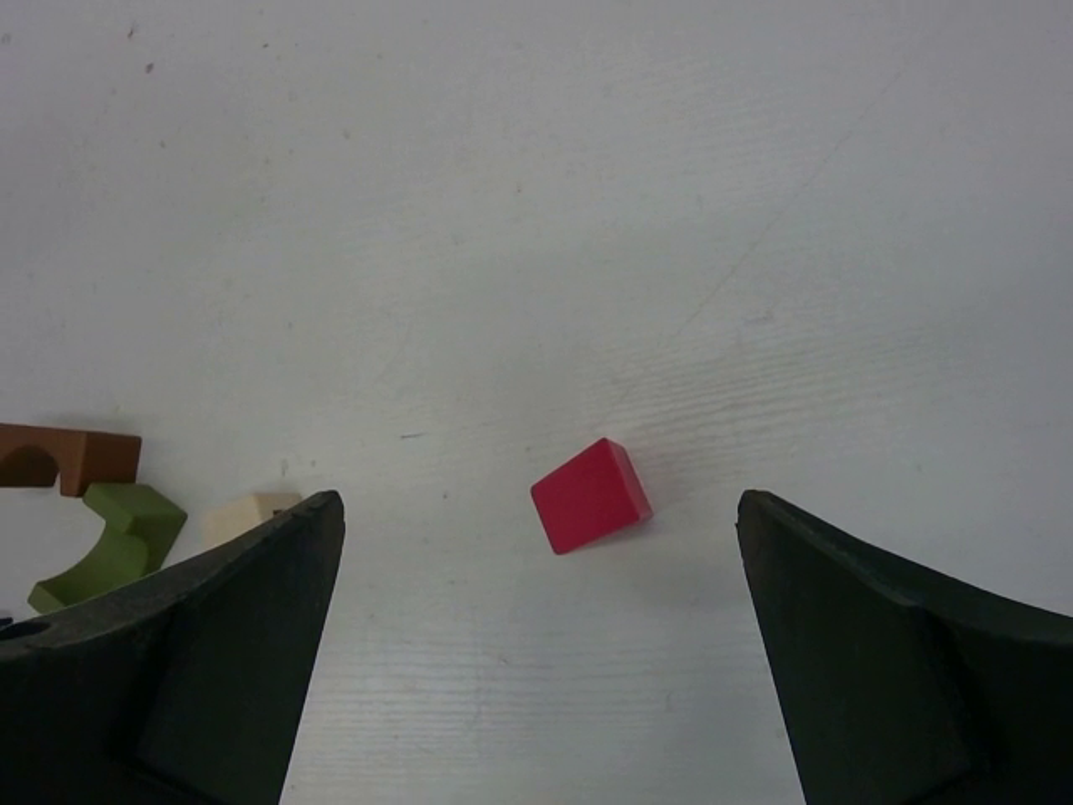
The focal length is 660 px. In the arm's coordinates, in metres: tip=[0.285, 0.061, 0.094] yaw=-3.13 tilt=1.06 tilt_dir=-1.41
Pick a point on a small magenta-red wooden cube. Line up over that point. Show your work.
Small magenta-red wooden cube: at (590, 498)
Spot straight below the gripper: (606, 501)
Error right in the picture ~ -0.007 m
Error up in the picture ~ 0.001 m
Picture right, in the arm's axes = (cos(yaw), sin(yaw)) = (cos(-3.13), sin(-3.13)) = (-1.000, -0.012)
Picture up, in the arm's axes = (-sin(yaw), cos(yaw)) = (0.012, -1.000)
Move = error right * picture right + error up * picture up = -0.007 * (-1.000, -0.012) + 0.001 * (0.012, -1.000) = (0.007, -0.001) m
New position = tip + move = (0.285, 0.061) + (0.007, -0.001) = (0.292, 0.060) m
Length of the move = sqrt(0.007**2 + (-0.001)**2) = 0.007 m
Lined up before the move (within 0.02 m)? 0.007 < 0.02, so yes
